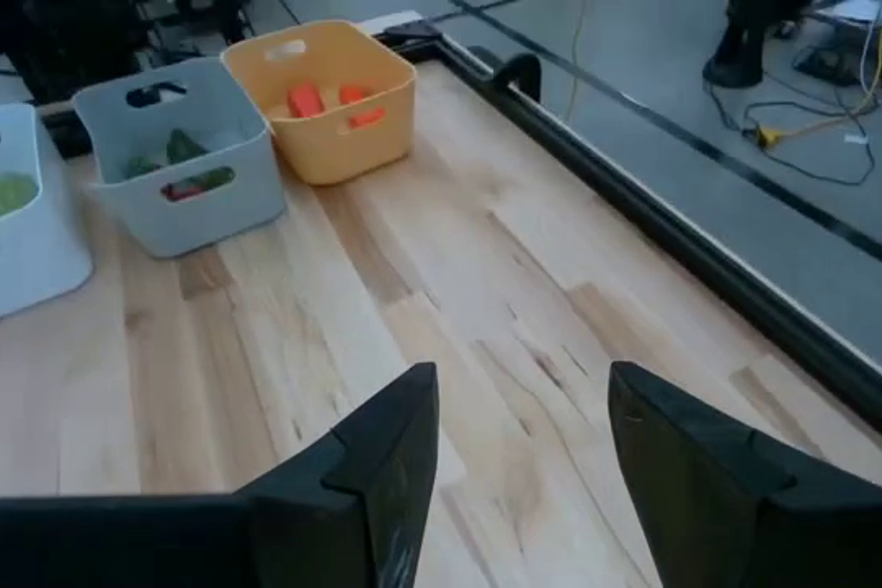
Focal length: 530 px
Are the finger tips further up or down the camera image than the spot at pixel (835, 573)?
up
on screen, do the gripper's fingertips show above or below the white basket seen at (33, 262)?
below
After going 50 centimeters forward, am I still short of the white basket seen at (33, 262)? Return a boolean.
false
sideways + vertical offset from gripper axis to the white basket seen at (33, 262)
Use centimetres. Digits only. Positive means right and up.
[-34.2, -5.7]
